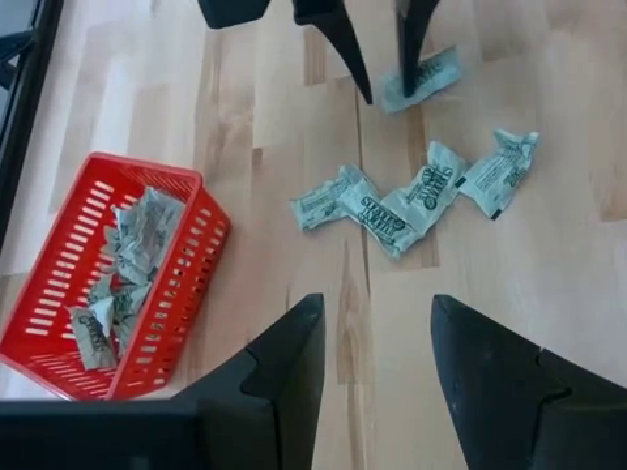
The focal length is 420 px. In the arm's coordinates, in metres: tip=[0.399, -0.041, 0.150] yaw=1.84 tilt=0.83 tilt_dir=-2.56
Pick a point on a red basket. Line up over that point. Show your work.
Red basket: pixel (37, 347)
Spot straight below the gripper: (442, 375)
Gap right in the image ≈ -0.267 m
Gap up in the image ≈ 0.024 m
Image right, in the arm's axes = (cos(yaw), sin(yaw)) = (cos(1.84), sin(1.84)) = (-0.266, 0.964)
Image up, in the arm's axes = (-sin(yaw), cos(yaw)) = (-0.964, -0.266)
Move = gap right * image right + gap up * image up = -0.267 * (-0.266, 0.964) + 0.024 * (-0.964, -0.266) = (0.048, -0.264) m
New position = tip + move = (0.399, -0.041) + (0.048, -0.264) = (0.447, -0.305) m
Length of the move = sqrt(0.048^2 + (-0.264)^2) = 0.268 m
Lined up to begin with (within 0.02 m)? 0.268 >= 0.02, so no
